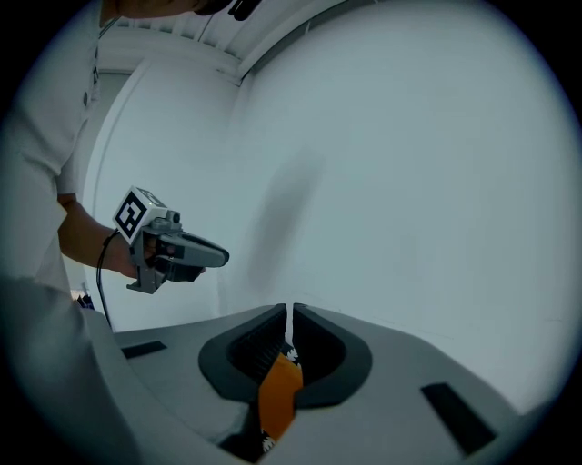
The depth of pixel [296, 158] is 54.6 cm.
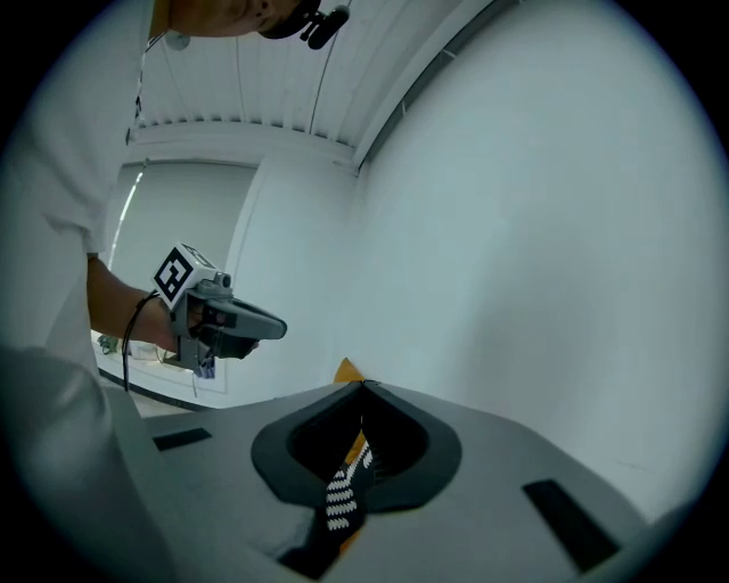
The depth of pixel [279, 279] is 144.1 cm.
